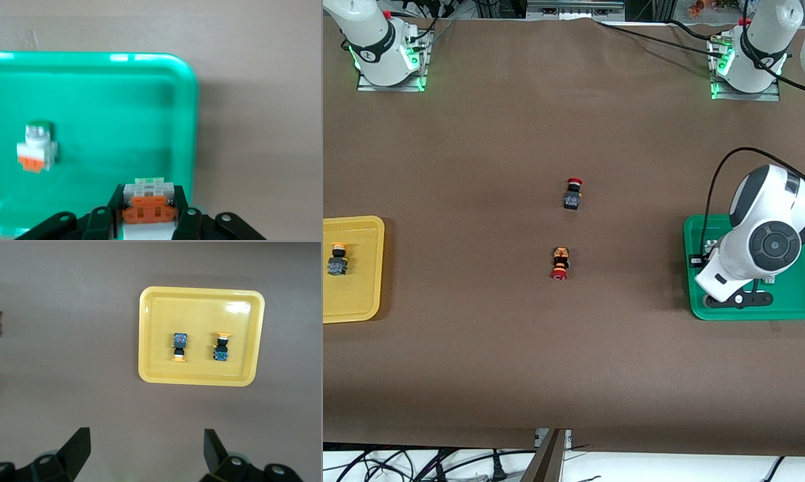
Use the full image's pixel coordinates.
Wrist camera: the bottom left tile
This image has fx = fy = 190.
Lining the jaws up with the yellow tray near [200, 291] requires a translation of one hundred nineteen millimetres right and two hundred eight millimetres up.
